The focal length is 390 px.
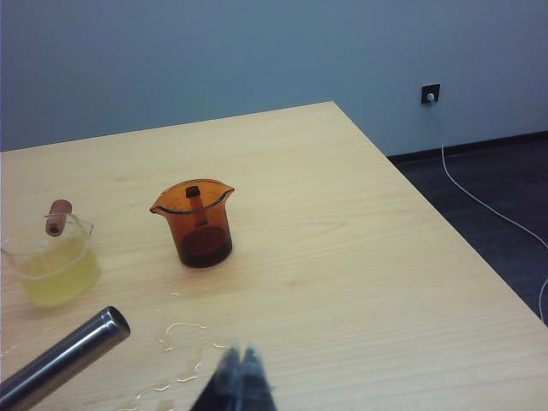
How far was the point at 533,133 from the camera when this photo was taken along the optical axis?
223.4 centimetres

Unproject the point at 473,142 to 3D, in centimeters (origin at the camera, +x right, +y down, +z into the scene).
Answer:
(109.1, -34.6, 219.1)

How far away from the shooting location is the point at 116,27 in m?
1.552

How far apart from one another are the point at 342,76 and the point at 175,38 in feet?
2.542

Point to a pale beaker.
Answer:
[50, 261]

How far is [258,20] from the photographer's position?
1657 mm

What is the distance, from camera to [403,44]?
6.050 feet

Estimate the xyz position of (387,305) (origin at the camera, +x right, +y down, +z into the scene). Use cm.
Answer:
(8.0, 7.4, 28.6)

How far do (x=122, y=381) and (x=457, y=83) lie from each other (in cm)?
214.8

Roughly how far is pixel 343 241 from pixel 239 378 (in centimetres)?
15.8

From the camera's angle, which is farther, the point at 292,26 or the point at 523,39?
the point at 523,39

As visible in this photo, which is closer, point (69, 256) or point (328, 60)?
point (69, 256)

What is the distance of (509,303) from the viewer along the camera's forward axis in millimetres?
276

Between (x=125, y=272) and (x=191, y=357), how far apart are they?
0.408ft

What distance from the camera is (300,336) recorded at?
271 mm

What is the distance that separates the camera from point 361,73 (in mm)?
1876

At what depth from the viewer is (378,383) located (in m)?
0.235

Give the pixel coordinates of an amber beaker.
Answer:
(198,223)

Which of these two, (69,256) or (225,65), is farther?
(225,65)
